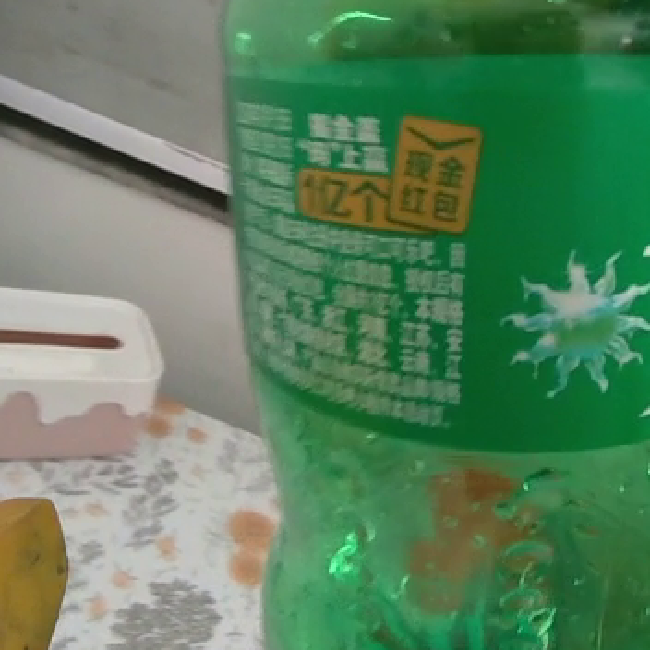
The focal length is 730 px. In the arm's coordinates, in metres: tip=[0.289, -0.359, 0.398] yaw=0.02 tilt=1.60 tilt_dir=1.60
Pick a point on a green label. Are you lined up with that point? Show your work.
Green label: pixel (505, 242)
Spot straight below the gripper: (383, 531)
Error right in the image ≈ -0.007 m (measured parallel to the ground, though from here the point appears right of the landing spot)
Error up in the image ≈ -0.017 m (measured parallel to the ground, though from here the point appears above the landing spot)
Image right, in the arm's axes = (cos(yaw), sin(yaw)) = (cos(0.02), sin(0.02)) = (1.000, 0.020)
Image up, in the arm's axes = (-sin(yaw), cos(yaw)) = (-0.020, 1.000)
Move = error right × image right + error up × image up = -0.007 × (1.000, 0.020) + (-0.017) × (-0.020, 1.000) = (-0.007, -0.017) m
Target = tip + move = (0.289, -0.359) + (-0.007, -0.017) = (0.282, -0.376) m
Distance to move = √((-0.007)² + (-0.017)²) = 0.018 m
Lined up (within 0.02 m)? 0.018 < 0.02, so yes
